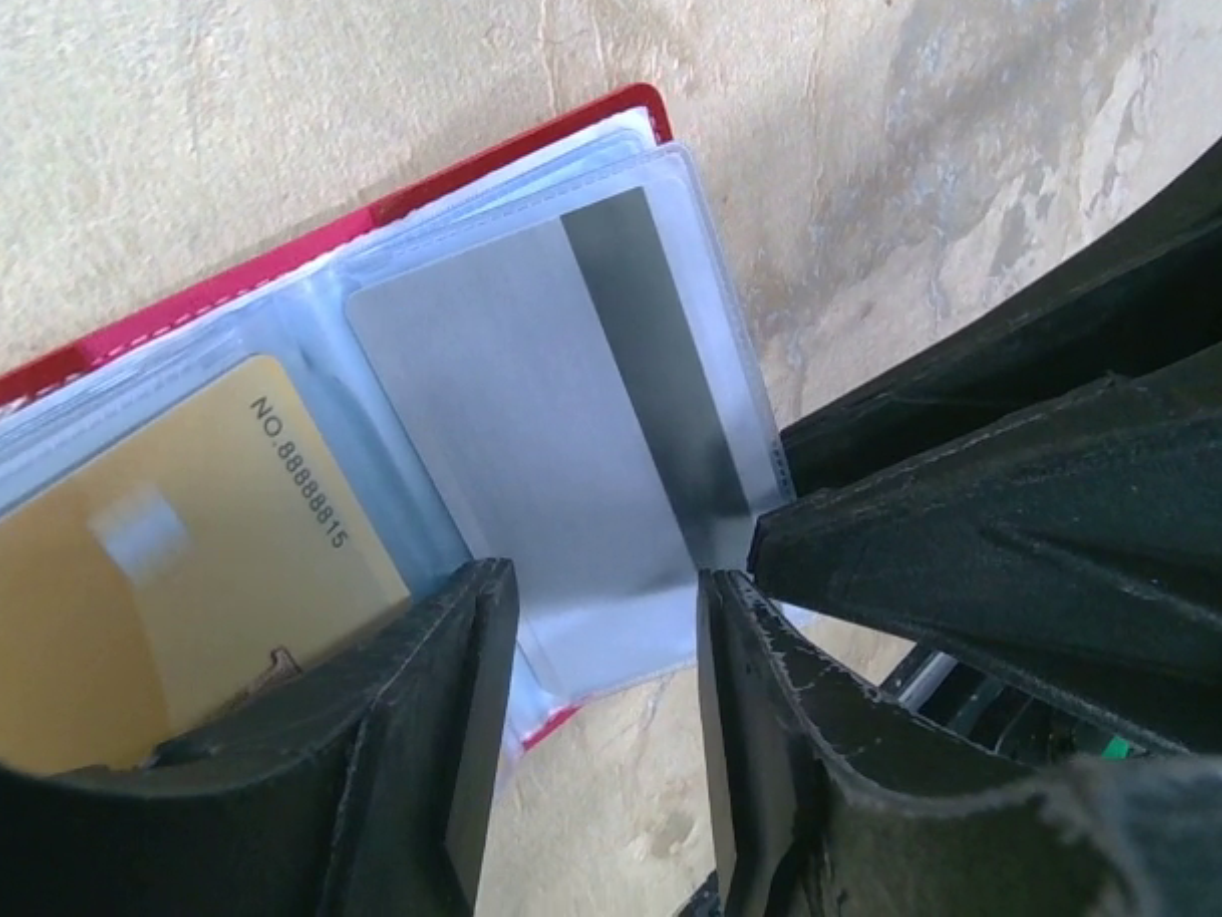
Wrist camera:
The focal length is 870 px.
The yellow card located at (189, 566) vs the grey credit card located at (526, 340), which is nearer the lens?
The yellow card

Width of the grey credit card located at (526, 340) greater than 2.5 cm? Reply YES or NO.
YES

